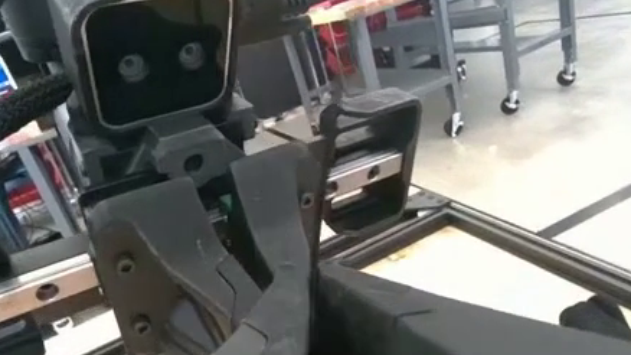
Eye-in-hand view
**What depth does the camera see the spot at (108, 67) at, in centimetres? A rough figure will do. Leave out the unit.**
13

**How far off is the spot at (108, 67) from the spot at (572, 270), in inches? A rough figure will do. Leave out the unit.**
19

